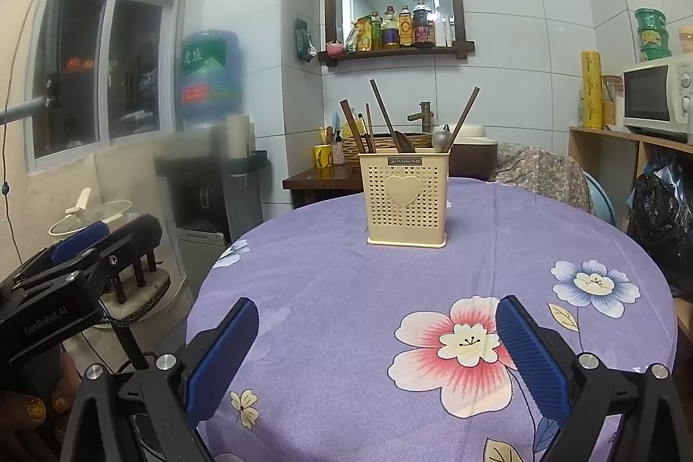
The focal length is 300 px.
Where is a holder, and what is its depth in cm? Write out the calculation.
Location: (406, 198)
Opposite edges: (365, 196), (446, 198)
Size in the image = sqrt((446 - 365)^2 + (198 - 196)^2) = 81 px
Physical size: about 12.9 cm
Distance = focal length * physical size / size in the image = 300 * 12.9 / 81 = 47.8 cm
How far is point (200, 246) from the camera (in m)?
1.086
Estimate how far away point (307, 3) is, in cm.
118.7
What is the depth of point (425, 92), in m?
1.362
